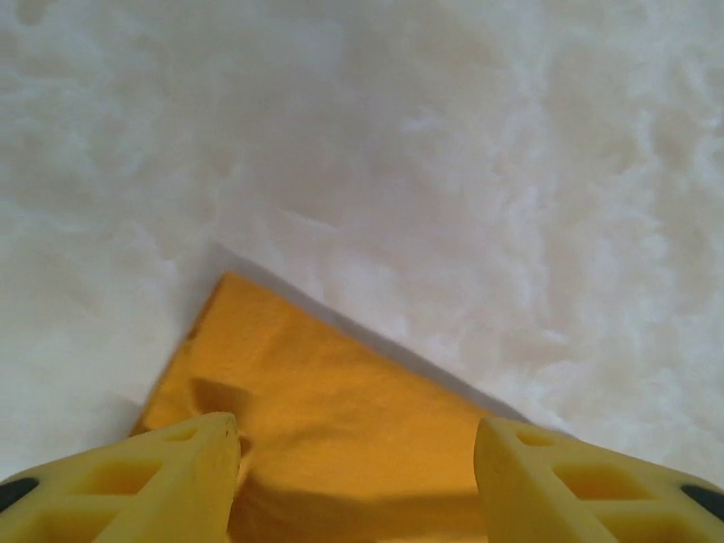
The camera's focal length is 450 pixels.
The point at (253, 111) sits 15.8 centimeters from the camera.
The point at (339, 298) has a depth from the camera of 17.1 centimeters.
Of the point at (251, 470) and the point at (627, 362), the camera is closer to the point at (251, 470).
